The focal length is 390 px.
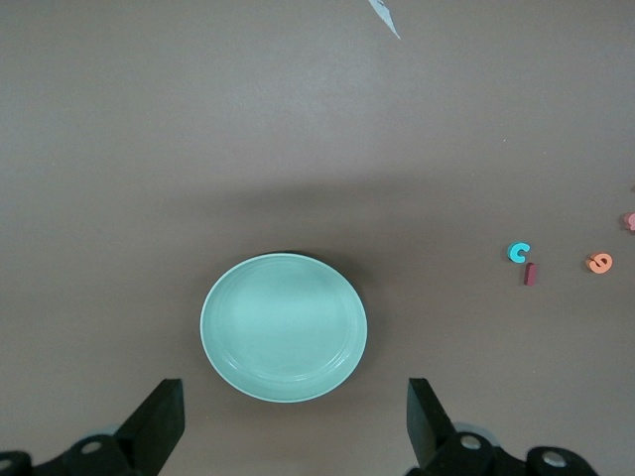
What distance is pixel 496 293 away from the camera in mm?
472

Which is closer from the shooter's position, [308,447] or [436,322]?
[436,322]

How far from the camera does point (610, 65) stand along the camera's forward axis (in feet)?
1.328

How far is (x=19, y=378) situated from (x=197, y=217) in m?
0.326

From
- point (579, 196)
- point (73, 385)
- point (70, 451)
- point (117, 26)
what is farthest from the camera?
point (73, 385)

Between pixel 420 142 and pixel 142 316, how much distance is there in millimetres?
391

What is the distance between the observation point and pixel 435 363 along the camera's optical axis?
0.497m

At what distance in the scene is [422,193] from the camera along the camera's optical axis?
438mm

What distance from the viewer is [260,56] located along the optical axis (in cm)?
39.8

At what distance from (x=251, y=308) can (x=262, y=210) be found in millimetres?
121

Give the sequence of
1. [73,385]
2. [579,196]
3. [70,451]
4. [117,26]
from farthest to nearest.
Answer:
[73,385]
[579,196]
[117,26]
[70,451]

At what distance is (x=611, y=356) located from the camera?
498 mm

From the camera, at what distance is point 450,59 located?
1.315 feet

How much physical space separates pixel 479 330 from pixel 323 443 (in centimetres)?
26.2

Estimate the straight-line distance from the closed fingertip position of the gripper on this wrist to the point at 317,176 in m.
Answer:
0.301

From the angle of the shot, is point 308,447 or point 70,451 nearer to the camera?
point 70,451

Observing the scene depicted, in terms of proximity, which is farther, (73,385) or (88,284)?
(73,385)

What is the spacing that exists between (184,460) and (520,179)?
0.571 metres

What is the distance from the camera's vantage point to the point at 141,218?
1.448 feet

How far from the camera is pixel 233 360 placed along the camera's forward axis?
0.478 m

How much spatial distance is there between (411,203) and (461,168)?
0.068 m

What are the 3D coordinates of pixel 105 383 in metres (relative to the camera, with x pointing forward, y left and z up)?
(0.498, 0.281, -0.184)

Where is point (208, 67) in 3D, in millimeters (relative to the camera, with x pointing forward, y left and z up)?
(400, 117, 183)

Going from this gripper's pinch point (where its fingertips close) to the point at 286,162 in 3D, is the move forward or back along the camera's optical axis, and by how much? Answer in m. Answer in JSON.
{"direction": "forward", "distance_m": 0.263}

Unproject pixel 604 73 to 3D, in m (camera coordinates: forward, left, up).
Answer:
(0.407, -0.303, 0.180)

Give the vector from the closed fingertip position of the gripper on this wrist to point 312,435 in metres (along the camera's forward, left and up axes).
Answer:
(0.360, 0.001, -0.203)

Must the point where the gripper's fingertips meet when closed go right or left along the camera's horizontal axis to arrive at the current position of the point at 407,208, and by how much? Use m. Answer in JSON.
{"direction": "right", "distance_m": 0.110}
